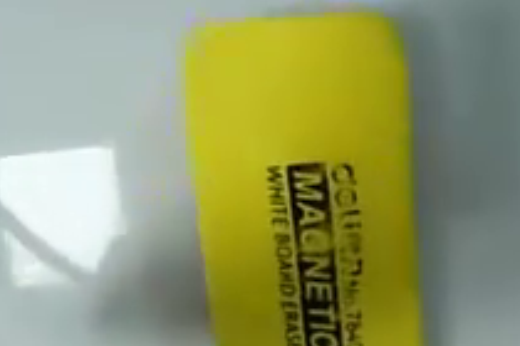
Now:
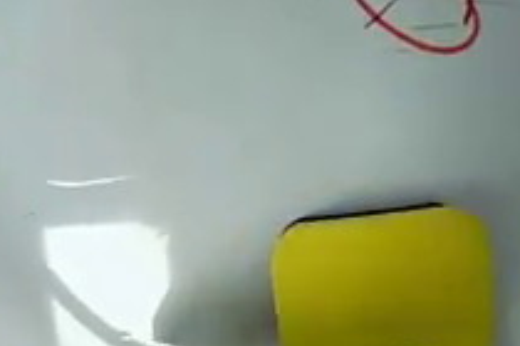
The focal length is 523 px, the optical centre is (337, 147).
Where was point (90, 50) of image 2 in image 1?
out of view
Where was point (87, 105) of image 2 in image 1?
out of view
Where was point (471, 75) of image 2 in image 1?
out of view
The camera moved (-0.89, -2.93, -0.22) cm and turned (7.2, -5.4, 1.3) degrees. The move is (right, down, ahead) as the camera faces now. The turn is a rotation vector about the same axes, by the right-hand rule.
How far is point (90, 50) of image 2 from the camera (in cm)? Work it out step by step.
In image 1: out of view, so can't triangulate
Estimated depth ≈ 14.2 cm
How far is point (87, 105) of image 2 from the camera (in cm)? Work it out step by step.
In image 1: out of view, so can't triangulate
Estimated depth ≈ 14.1 cm
